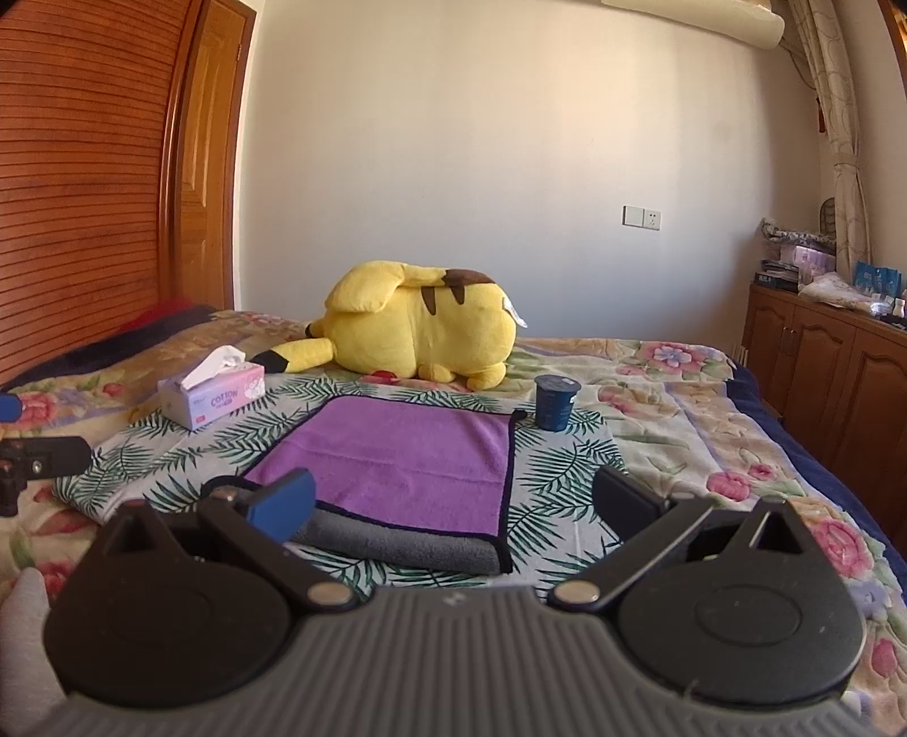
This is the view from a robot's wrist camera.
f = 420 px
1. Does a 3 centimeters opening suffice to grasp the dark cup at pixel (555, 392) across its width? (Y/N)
N
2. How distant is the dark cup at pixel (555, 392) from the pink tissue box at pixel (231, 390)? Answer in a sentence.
My estimate is 45.3 centimeters.
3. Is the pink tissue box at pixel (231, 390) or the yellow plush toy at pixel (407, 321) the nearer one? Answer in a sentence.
The pink tissue box is in front.
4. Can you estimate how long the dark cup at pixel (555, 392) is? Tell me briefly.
Roughly 7.9 centimeters.
